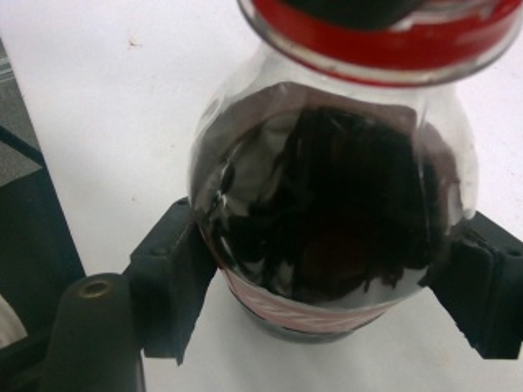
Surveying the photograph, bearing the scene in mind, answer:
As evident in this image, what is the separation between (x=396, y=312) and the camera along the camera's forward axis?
17.8cm

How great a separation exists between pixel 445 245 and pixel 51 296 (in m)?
0.297

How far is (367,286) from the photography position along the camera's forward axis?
73 mm

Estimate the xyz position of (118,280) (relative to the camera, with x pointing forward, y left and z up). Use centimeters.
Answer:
(7.2, 2.8, -1.7)

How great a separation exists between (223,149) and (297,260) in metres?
0.028

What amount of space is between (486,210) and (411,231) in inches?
6.44

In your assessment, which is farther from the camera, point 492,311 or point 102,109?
point 102,109

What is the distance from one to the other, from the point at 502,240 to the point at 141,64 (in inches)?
10.30

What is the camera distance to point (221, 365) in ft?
0.574

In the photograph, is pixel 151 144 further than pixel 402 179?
Yes

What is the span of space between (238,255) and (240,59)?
0.219 metres

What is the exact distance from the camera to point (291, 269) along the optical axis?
0.073 metres

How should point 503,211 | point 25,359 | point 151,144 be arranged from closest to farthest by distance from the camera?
point 25,359 → point 503,211 → point 151,144

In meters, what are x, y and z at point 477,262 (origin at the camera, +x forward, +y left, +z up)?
(0.077, -0.049, -0.015)

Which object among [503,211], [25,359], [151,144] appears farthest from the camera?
[151,144]

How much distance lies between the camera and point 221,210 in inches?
3.01

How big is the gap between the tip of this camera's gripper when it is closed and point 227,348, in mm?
102

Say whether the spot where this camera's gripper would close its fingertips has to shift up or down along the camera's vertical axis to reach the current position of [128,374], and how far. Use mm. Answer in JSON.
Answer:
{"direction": "down", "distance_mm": 19}

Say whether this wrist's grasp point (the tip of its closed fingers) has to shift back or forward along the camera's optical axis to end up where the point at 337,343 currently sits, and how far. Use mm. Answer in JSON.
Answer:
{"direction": "forward", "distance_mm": 63}

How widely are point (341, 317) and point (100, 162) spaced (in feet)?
0.653

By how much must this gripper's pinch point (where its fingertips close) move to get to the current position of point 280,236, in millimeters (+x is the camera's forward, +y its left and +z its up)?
(-40, 12, -2)

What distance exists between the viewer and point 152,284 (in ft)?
0.243

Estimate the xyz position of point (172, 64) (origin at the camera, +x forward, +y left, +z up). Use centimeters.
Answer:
(26.6, 6.5, 9.7)

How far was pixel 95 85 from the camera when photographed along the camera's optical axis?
0.261 m

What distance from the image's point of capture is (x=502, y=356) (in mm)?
75

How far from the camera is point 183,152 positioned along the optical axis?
23.1 cm

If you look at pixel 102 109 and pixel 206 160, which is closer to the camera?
pixel 206 160
